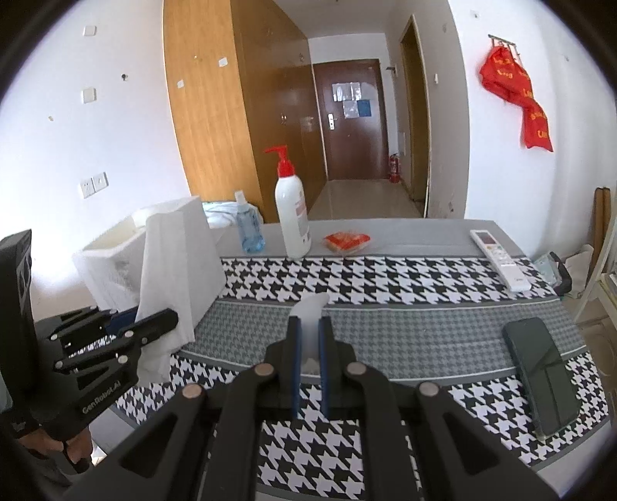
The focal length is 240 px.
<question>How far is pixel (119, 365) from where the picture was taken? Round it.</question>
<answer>It's about 9 centimetres away.</answer>
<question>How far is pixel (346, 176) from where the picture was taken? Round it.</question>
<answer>It's about 370 centimetres away.</answer>
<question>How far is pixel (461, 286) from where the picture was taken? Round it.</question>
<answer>It's about 30 centimetres away.</answer>
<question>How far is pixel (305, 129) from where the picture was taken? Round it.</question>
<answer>It's about 248 centimetres away.</answer>
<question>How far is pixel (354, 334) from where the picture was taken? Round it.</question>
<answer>It's about 27 centimetres away.</answer>
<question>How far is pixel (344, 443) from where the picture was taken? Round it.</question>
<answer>It's about 16 centimetres away.</answer>
